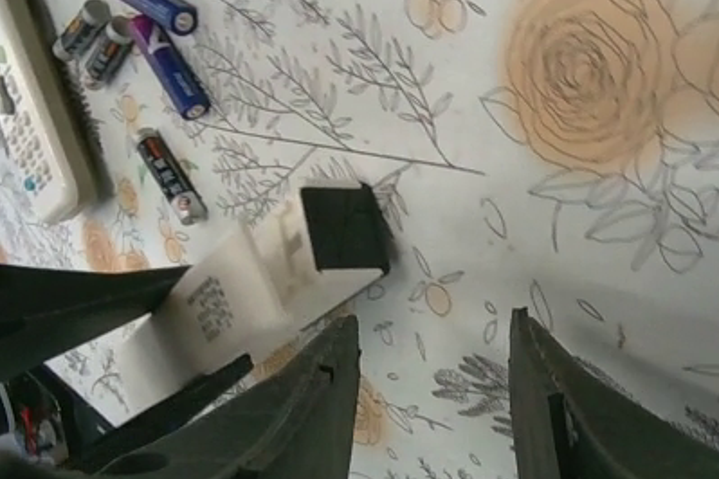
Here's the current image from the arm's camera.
Q: How far must the end effector move forward until its tips are level with the remote at pixel (17, 71)?
a: 42 mm
b: 84 mm
c: 169 mm
d: 21 mm
A: c
Q: Is the remote at pixel (17, 71) on the left or right of the gripper as seen in the photo?
a: left
b: right
A: a
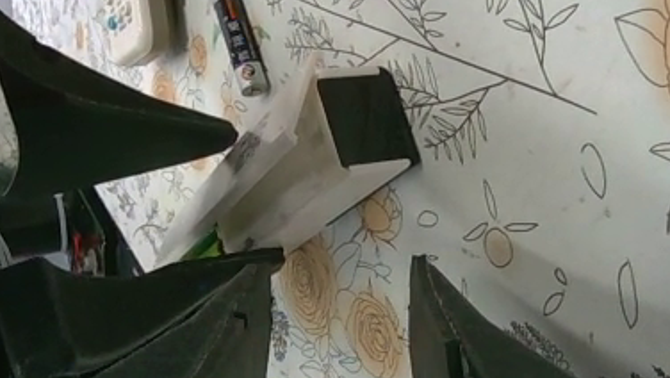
Q: How far must the end effector move forward until its tips are level with the remote at pixel (138, 15)?
a: 239 mm
b: 344 mm
c: 115 mm
d: 165 mm
A: d
Q: Is the remote at pixel (138, 15) on the left or right of the gripper as seen in the photo?
a: right
b: left
A: b
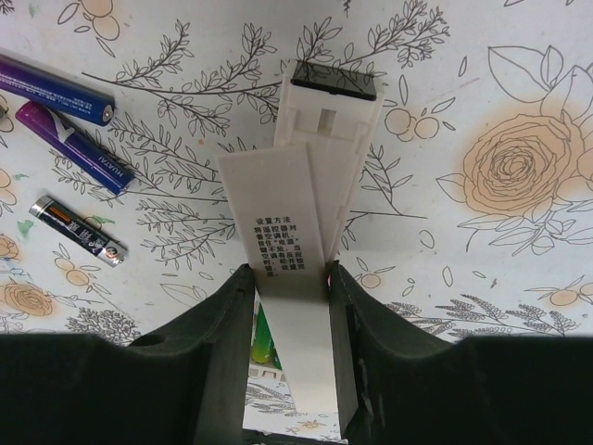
Q: Is the green battery at pixel (262, 349) on the left or right of the gripper as seen in the photo?
a: right
b: left
A: b
